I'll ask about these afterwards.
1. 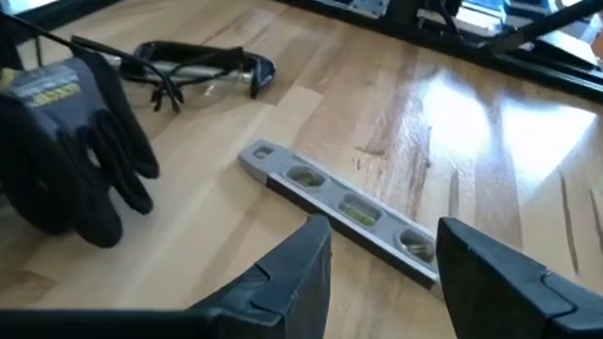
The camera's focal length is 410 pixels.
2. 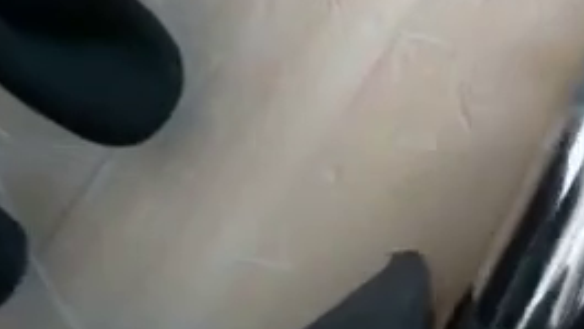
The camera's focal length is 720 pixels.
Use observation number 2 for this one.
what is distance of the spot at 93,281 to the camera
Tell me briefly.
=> Roughly 0.112 m.
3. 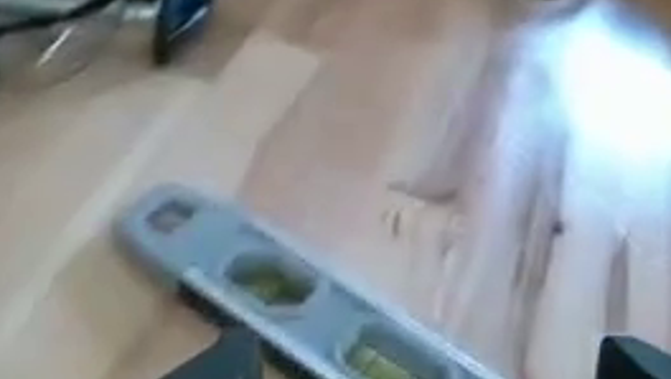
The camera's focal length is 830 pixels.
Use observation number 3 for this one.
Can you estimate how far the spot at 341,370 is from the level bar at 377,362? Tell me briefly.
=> Best guess: 0.014 m.
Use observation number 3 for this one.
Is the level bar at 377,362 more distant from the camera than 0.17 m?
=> yes
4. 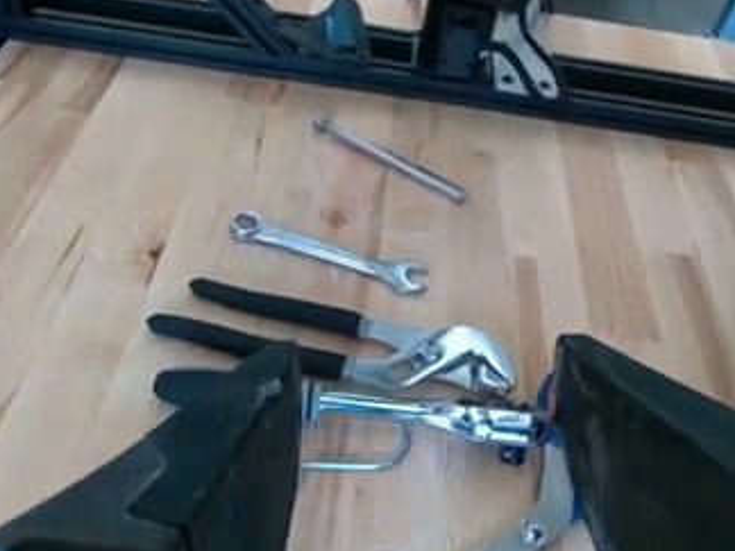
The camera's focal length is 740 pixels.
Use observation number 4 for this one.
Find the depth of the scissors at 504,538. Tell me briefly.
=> About 0.348 m from the camera.
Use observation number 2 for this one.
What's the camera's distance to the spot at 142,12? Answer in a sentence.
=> I'd say 0.097 m.
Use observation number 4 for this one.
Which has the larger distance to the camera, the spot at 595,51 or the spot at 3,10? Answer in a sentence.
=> The spot at 595,51 sits farther back.
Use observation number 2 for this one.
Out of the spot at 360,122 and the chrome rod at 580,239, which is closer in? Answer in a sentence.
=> It's the chrome rod at 580,239.
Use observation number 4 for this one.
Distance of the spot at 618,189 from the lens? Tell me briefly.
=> About 0.542 m.
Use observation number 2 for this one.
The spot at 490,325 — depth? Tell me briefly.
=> 0.092 m, roughly.
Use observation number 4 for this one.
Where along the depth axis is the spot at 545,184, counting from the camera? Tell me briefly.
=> Looks like 0.534 m.
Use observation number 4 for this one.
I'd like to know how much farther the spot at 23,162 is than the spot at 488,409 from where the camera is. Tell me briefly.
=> 0.115 m behind.
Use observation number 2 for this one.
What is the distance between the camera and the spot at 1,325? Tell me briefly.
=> Estimated at 0.113 m.
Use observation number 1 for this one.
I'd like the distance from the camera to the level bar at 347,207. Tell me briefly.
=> Roughly 0.327 m from the viewpoint.
